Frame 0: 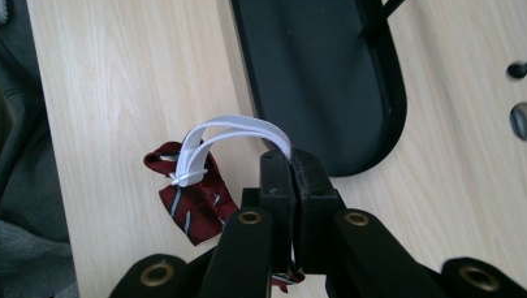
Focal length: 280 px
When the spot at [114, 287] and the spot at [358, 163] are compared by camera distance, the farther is the spot at [358, 163].
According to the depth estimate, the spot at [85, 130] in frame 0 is 26.9 cm from the camera.
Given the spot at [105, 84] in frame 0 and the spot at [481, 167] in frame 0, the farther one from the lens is the spot at [481, 167] in frame 0.
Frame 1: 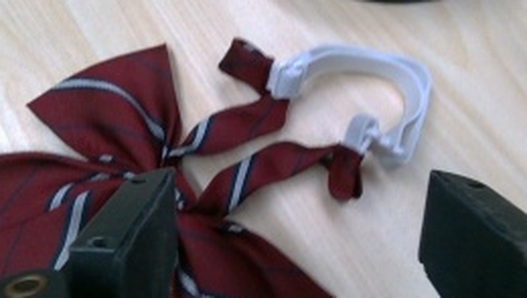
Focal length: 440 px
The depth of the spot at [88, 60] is 18.4 cm.
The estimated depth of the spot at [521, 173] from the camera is 17.4 cm.
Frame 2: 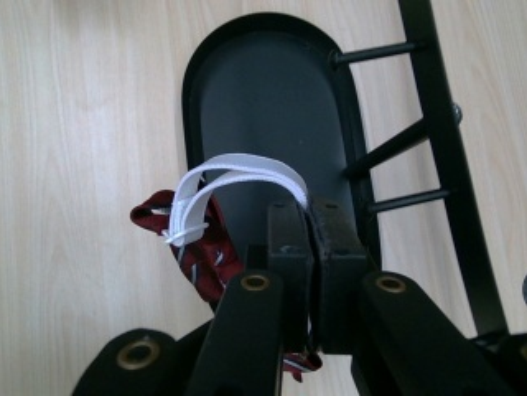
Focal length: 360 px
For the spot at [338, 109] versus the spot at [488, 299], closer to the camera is the spot at [488, 299].
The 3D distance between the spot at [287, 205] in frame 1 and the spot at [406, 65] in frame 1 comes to 7.5 cm.
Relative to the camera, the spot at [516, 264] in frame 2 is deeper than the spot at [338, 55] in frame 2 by 19.1 cm.
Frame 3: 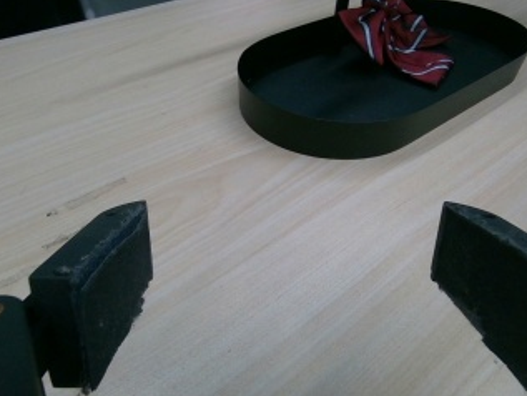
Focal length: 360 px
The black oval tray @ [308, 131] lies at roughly 24.7 cm from the camera.
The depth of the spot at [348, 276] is 19.0 cm.
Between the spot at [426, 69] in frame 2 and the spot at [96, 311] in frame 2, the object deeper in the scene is the spot at [96, 311] in frame 2.
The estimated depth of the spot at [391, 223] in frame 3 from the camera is 21.5 cm.
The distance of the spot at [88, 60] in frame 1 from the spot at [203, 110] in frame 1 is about 5.4 cm.
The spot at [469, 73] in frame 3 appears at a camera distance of 33.9 cm.
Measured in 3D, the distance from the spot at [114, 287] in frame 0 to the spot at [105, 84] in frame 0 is 19.4 cm.
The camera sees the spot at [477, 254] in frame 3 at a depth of 8.1 cm.
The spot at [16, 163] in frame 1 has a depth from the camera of 16.0 cm.
